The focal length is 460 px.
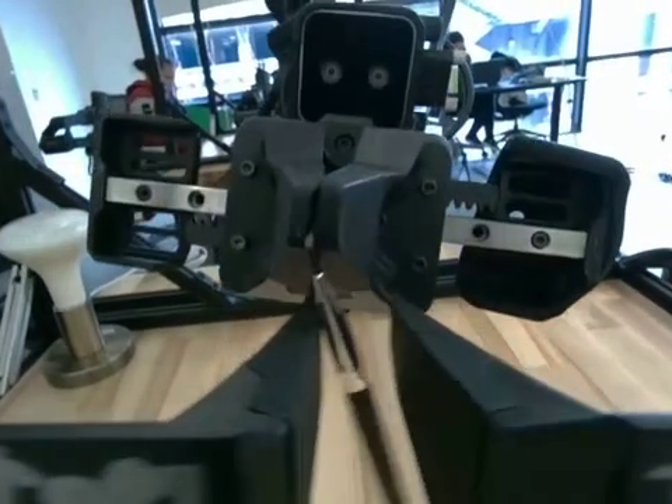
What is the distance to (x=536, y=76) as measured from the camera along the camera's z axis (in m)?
3.93

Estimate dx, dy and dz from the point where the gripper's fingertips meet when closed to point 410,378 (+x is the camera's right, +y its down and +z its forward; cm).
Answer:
(0.8, 0.7, -1.9)

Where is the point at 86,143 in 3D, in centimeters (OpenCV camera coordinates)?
(-85.4, -37.1, 152.0)

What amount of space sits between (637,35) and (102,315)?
16.168ft

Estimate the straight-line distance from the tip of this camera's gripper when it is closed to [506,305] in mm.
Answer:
83

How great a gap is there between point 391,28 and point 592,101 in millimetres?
4869

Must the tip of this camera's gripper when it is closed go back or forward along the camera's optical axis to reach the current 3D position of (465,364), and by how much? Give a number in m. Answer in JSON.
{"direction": "back", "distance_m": 0.035}

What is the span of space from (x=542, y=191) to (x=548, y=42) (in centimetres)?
474.7

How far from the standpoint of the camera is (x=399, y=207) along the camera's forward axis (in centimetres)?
14.4

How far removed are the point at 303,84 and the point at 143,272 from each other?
60.0 cm

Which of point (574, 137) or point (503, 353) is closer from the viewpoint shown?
point (503, 353)

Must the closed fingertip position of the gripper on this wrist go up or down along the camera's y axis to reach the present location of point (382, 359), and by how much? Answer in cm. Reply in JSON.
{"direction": "down", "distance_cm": 9.2}

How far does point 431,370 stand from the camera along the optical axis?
0.261ft

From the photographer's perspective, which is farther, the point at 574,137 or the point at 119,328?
the point at 574,137

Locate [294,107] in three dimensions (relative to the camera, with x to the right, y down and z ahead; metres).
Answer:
(-0.017, -0.059, 0.185)

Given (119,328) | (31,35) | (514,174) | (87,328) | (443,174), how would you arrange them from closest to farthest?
(443,174) → (514,174) → (87,328) → (119,328) → (31,35)

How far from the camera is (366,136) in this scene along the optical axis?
0.473 ft

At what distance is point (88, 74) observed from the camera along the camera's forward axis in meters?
3.56

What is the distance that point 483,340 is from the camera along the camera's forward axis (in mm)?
486

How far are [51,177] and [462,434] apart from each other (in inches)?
22.69

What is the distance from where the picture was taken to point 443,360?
7.6 cm

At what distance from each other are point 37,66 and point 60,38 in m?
0.34

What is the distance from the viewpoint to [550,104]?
410.3cm

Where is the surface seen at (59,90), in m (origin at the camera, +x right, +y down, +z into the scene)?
(-2.197, -1.285, 3.514)

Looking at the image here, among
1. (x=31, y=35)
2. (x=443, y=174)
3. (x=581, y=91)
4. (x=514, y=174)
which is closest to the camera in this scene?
(x=443, y=174)

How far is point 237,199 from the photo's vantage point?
0.14 meters

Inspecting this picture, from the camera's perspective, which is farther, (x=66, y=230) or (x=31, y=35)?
(x=31, y=35)
